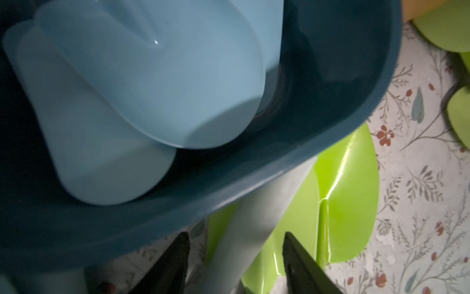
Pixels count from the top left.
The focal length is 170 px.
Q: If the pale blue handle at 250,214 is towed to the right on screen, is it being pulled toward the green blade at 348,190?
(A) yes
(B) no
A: A
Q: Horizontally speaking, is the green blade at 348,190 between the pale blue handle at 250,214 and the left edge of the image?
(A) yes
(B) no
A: B
